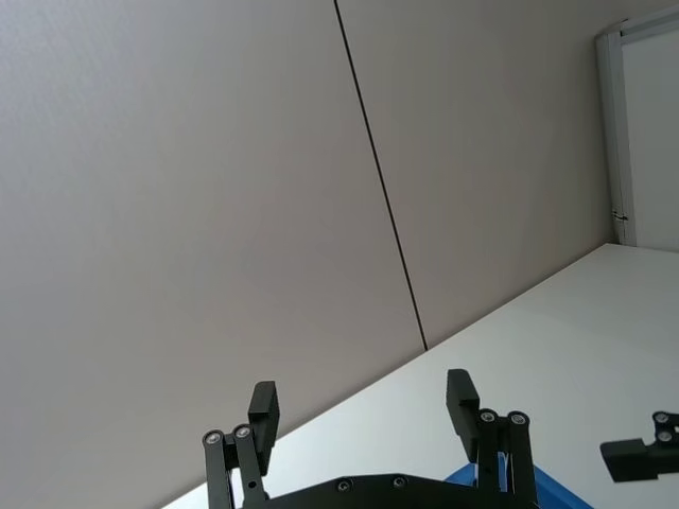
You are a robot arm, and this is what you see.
> Depth of the spot at column 28, row 357 from the viewer?
(A) 0.390 meters
(B) 0.790 meters
(C) 3.235 meters
(D) 1.599 meters
(A)
> What's the distance from my viewpoint to the spot at column 419, row 83?
(A) 0.536 meters
(B) 1.803 meters
(C) 0.983 meters
(D) 0.292 meters
(A)
> Which is farther from the spot the photo was taken from, the spot at column 243, row 109 or the spot at column 362, row 202?
(A) the spot at column 243, row 109
(B) the spot at column 362, row 202
(B)
> Let me know the depth of the spot at column 215, row 140.
(A) 0.114 meters
(B) 0.441 meters
(C) 0.867 meters
(D) 0.225 meters
(B)
> How much distance separates the camera from the spot at column 303, row 282?
(A) 0.510 meters
(B) 0.926 meters
(A)
> dist the spot at column 28, row 357 to the spot at column 501, row 391?
(A) 0.495 meters
(B) 0.232 meters
(A)
